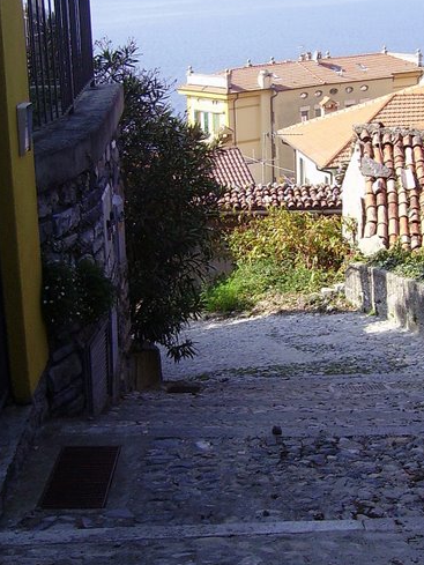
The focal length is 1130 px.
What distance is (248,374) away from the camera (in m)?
12.1

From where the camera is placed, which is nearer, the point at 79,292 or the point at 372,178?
the point at 79,292

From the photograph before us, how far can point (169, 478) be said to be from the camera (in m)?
5.71

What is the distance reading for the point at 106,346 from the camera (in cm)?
785

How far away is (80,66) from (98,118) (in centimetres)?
144

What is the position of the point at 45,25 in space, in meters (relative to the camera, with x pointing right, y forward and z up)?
(-1.13, 7.63, 1.73)

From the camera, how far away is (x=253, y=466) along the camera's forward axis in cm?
587

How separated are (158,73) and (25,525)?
7.49 meters

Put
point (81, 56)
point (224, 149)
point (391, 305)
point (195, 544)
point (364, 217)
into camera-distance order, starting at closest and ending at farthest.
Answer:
point (195, 544), point (81, 56), point (224, 149), point (391, 305), point (364, 217)

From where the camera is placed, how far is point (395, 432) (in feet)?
20.9

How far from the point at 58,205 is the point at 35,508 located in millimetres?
2195

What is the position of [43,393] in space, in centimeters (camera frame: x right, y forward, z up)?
(-95, 650, -63)

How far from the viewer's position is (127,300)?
996 centimetres

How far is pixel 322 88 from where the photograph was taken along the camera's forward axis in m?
61.1

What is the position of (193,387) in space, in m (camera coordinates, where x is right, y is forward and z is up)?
(-0.17, 10.44, -0.96)

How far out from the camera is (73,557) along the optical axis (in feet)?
14.7

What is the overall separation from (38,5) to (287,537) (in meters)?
4.22

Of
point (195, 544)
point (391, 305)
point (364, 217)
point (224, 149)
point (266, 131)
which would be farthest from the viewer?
point (266, 131)

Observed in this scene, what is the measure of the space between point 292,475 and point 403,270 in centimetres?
1172

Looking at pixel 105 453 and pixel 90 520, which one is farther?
pixel 105 453

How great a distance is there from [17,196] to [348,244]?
55.8 ft

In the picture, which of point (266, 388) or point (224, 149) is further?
point (224, 149)

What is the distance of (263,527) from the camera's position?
15.8 feet
